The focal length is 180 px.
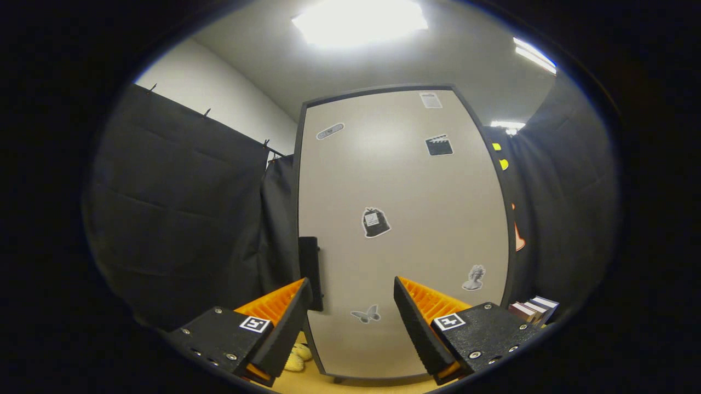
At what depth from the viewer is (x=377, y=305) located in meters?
0.21

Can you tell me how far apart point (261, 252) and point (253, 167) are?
0.70 metres

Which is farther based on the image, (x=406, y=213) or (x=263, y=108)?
(x=263, y=108)

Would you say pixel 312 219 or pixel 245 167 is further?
pixel 245 167

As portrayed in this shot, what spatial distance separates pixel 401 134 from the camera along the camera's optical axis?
0.27 m

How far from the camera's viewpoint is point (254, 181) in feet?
3.50

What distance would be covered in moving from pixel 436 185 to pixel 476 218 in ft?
0.27

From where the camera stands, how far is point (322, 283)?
0.24 meters

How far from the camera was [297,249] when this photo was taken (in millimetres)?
246

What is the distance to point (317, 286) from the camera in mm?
224

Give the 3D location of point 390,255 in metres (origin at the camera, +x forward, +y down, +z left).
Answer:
(0.228, 0.086, -0.054)

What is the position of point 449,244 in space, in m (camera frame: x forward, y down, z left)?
(0.207, 0.069, -0.136)

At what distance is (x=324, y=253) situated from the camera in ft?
0.83

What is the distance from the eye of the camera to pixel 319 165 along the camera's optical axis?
295 millimetres

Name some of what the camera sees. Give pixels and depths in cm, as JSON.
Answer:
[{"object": "cabinet door", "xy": [402, 219], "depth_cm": 23.6}, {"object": "door handle", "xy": [310, 272], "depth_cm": 23.0}]

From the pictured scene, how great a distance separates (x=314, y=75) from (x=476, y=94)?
1931 millimetres

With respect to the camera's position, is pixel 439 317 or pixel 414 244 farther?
pixel 414 244

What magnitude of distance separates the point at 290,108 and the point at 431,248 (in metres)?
2.44
